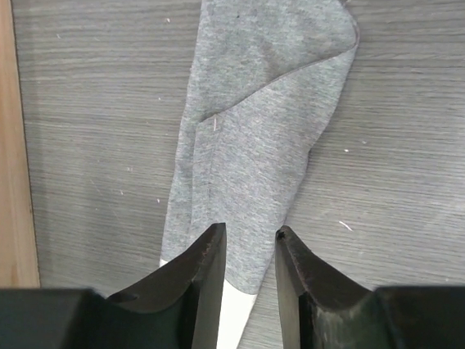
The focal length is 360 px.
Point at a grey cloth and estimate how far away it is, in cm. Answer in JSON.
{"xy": [277, 36], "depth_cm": 21.9}
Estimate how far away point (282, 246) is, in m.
0.118
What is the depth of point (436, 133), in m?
0.206
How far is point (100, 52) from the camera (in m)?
0.260
